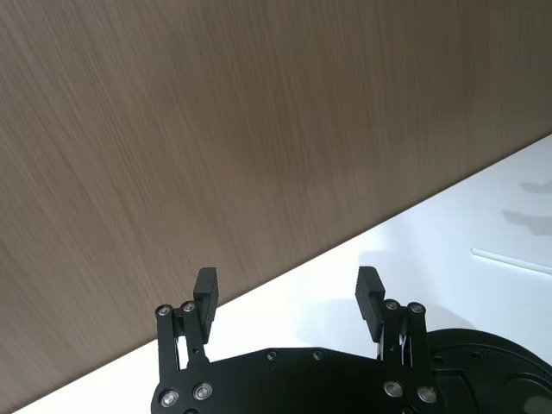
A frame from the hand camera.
### Report the depth value at the surface at <379, 122>. In millimetres, please. A rough figure will do.
439

### Would the surface at <147, 57> be farther from the viewpoint than the surface at <119, 354>? True or false?
False

### Need depth of the surface at <314, 297> from the camera. In millimetres, please. A rough figure will do.
390

### Which is closer to the camera if you compare the surface at <227, 205> and the surface at <39, 53>?
surface at <39, 53>

